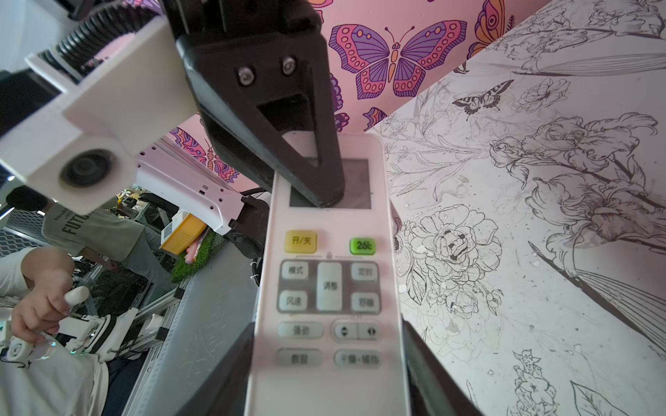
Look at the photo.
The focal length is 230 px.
(1) Please determine the vector pointing from the gripper's fingertips to the face-up remote, with components in inches along the camera axes (x right, y down, z forward).
Solution: [0.0, 0.0, -0.4]
